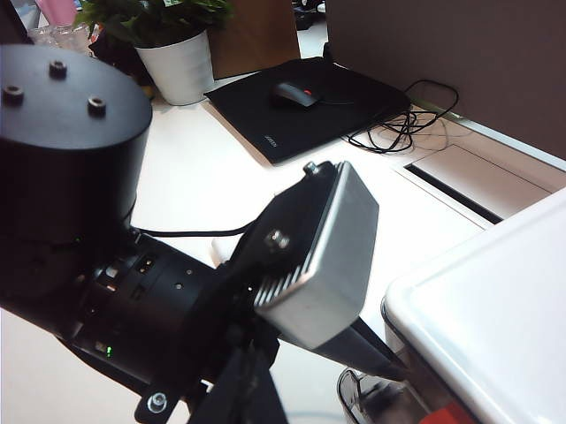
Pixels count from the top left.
Q1. Are my fingertips within 30mm of the blurred dark bar at (x=256, y=389)? Write 1 for yes and 0 for no.
A1. 1

